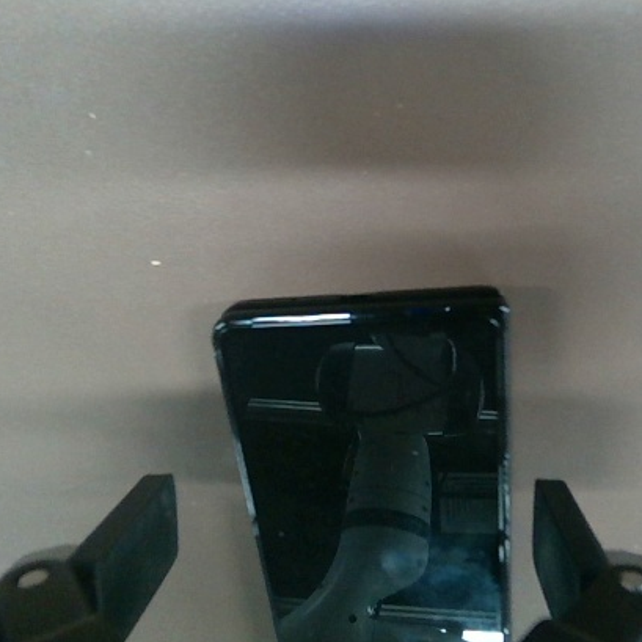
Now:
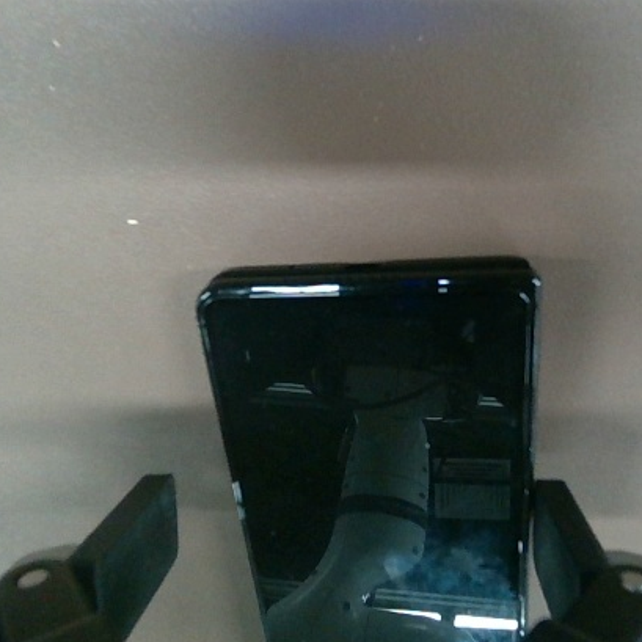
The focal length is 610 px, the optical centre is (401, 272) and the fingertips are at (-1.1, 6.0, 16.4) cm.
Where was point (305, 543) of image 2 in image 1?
[313, 544]
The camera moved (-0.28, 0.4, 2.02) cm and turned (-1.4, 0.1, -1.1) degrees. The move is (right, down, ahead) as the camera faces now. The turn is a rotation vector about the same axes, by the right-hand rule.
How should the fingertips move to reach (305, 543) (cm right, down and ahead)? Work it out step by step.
Match in image 1: (313, 544)
Lens distortion: small
Corrected for the turn = (313, 544) rotated by (1.4, -0.1, 1.1) degrees = (308, 525)
Shift in y = 525 - 543 = -18 px
Pixels from centre = 525 - 272 = 253 px
Depth = (focal length × move down - pixels from centre × move ahead) / shift = (610 × 0.4 - 253 × 2.02) / (-18) = (244 - 511.06) / (-18) = -267.06 / (-18) = 14.8 cm
Right of the camera = (x - centre x) × depth / focal length = (305 - 401) × 14.8 / 610 = -2.3 cm
Down from the camera = (y - centre y) × depth / focal length = (543 - 272) × 14.8 / 610 = 6.6 cm
Offset = (right, down, depth) - fingertips = (-2.3, 6.6, 14.8) - (-1.1, 6.0, 16.4) = (-1.2, 0.6, -1.6) cm
If I closed now, would that point be between the fingertips? yes
